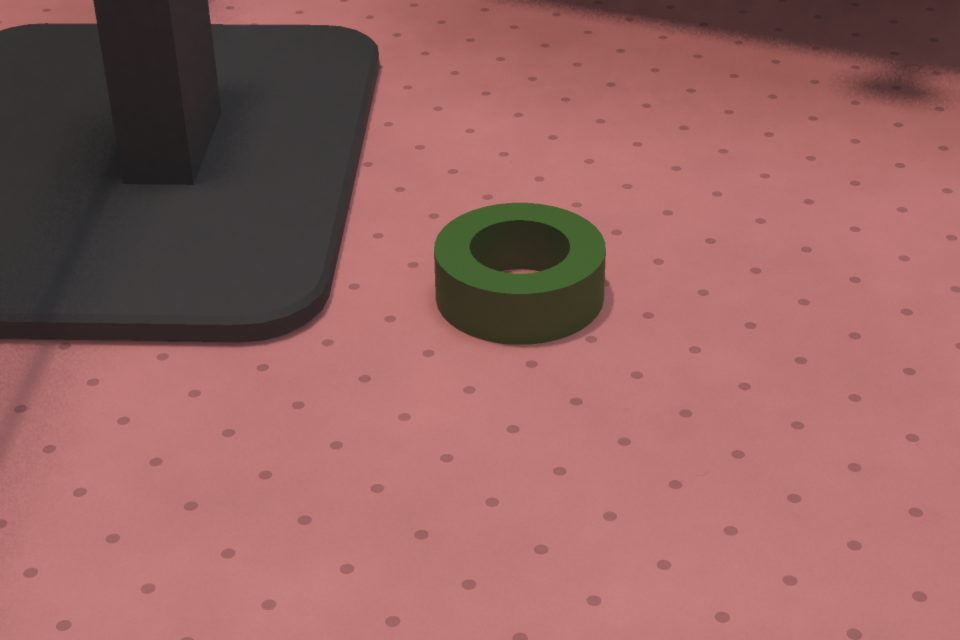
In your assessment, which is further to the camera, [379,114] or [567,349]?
[379,114]

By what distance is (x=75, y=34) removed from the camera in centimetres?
66.0

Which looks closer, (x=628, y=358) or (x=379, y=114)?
(x=628, y=358)

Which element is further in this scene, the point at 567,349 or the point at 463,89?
the point at 463,89

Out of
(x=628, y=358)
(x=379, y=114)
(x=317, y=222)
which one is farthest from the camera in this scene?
(x=379, y=114)

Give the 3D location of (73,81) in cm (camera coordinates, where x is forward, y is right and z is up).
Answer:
(62.4, -16.1, 9.4)

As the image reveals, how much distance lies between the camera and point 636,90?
2.076 feet

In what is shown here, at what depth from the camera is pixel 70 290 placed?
0.501 meters

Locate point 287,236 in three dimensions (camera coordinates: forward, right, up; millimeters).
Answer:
(526, -64, 28)

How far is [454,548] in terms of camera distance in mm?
415

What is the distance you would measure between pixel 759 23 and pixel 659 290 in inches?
8.53

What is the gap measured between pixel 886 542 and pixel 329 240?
209 mm

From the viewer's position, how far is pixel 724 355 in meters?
0.484

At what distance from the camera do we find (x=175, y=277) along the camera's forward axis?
0.506 meters

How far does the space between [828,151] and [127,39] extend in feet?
0.844

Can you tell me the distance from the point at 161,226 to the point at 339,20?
195mm

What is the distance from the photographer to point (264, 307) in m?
0.491

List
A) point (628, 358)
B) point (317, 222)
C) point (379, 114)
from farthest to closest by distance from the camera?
1. point (379, 114)
2. point (317, 222)
3. point (628, 358)

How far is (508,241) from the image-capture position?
0.519 m

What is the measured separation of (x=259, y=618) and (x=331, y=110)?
0.257m

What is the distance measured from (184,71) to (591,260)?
0.158 m

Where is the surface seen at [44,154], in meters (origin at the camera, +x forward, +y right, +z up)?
(0.575, -0.158, 0.060)

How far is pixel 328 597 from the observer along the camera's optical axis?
0.401 m
